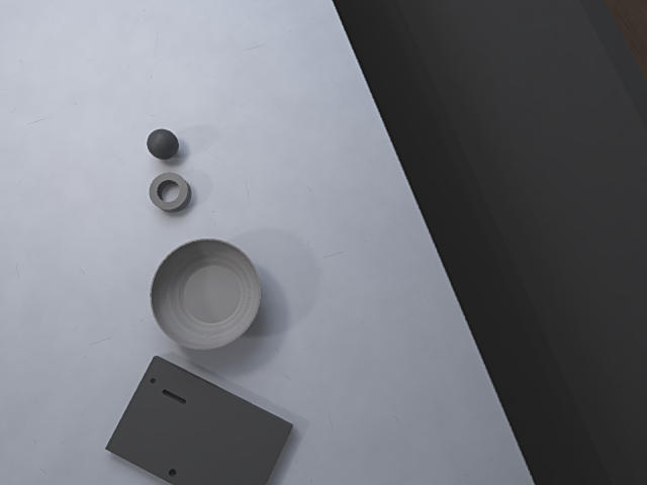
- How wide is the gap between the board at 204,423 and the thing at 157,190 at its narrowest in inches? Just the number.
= 7.8
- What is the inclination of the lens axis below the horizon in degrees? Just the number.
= 81
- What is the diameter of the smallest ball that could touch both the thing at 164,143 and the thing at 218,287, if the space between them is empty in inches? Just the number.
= 5.2
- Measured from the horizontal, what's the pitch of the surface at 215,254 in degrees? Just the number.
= 38
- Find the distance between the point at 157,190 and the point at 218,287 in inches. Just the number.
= 6.4
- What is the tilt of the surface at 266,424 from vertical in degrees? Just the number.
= 90
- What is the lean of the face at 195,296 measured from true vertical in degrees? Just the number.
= 90
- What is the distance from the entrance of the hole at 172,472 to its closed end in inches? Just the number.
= 0.3
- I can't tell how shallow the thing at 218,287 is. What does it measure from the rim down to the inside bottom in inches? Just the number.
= 1.5
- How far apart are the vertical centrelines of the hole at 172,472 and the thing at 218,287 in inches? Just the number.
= 9.1
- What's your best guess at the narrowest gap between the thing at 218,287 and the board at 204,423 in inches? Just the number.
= 1.6
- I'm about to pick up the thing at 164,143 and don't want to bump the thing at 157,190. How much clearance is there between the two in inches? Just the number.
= 0.8
